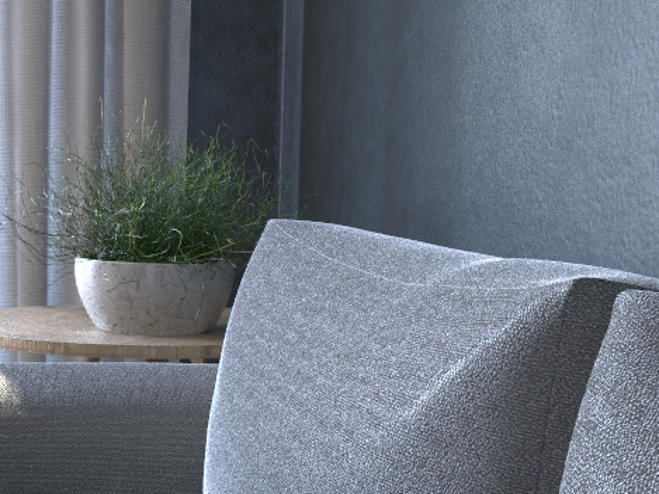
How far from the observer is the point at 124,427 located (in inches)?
59.3

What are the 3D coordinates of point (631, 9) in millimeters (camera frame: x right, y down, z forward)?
(306, -241, 1255)

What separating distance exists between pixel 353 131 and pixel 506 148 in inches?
29.8

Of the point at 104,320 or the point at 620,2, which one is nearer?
the point at 620,2

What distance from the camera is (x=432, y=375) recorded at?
762 mm

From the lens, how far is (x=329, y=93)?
2.49m

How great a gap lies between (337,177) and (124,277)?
68 cm

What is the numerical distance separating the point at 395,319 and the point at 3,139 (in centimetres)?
187

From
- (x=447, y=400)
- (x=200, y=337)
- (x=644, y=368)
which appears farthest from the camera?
(x=200, y=337)

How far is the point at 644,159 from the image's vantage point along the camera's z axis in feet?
4.00

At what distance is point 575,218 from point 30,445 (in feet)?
2.23

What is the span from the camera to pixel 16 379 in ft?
5.06

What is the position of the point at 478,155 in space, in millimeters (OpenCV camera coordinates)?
(200, -123, 1672)

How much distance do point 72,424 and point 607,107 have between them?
2.37 feet

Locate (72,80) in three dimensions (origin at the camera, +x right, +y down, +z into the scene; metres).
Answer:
(-0.52, -0.34, 2.63)

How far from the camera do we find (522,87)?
153cm

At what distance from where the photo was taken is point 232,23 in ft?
9.47

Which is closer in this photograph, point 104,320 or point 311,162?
point 104,320

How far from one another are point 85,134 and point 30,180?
143 mm

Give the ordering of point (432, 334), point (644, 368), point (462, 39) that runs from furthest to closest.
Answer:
point (462, 39) > point (432, 334) > point (644, 368)

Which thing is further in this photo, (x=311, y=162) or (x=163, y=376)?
(x=311, y=162)

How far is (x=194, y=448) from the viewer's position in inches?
59.4

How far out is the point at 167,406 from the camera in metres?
1.54
